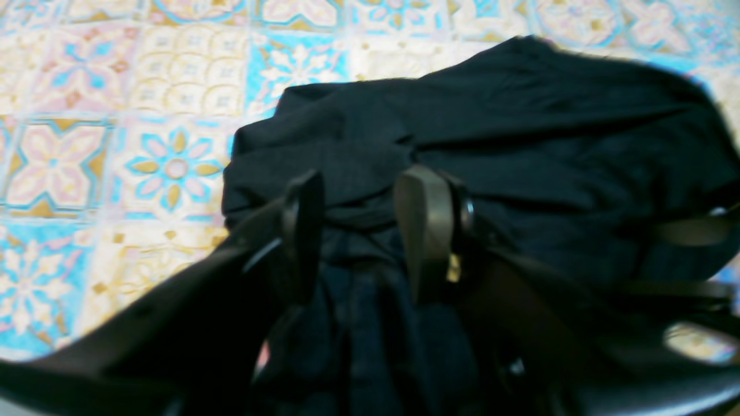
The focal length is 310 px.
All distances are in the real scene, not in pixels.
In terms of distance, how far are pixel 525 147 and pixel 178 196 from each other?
0.920 ft

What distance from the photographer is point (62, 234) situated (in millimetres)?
216

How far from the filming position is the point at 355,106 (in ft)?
0.85

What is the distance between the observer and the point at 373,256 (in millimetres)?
205

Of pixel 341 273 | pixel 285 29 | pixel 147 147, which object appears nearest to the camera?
pixel 341 273

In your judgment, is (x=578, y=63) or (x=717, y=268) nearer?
(x=717, y=268)

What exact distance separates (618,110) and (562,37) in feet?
0.38

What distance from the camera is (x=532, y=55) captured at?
0.31 meters

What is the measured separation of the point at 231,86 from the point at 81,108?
0.385 ft

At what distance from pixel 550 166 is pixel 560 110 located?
0.06 m

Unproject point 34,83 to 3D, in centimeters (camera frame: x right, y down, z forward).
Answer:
(-28.1, -10.6, 25.2)

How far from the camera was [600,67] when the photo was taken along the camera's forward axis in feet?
1.00

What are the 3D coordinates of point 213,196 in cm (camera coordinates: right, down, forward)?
(-12.4, -1.2, 23.9)

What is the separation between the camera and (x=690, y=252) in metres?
0.24

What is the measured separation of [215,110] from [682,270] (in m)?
0.39

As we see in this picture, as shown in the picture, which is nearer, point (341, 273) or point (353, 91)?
point (341, 273)

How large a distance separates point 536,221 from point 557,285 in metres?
0.20

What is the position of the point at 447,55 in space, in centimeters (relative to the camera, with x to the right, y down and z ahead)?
(7.0, -15.5, 31.1)

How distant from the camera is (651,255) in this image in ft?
0.78

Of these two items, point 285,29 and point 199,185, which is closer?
point 199,185

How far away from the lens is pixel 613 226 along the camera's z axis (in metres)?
0.24

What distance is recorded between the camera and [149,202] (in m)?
0.23

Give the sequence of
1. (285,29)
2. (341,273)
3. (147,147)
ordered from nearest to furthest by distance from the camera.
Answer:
(341,273) < (147,147) < (285,29)
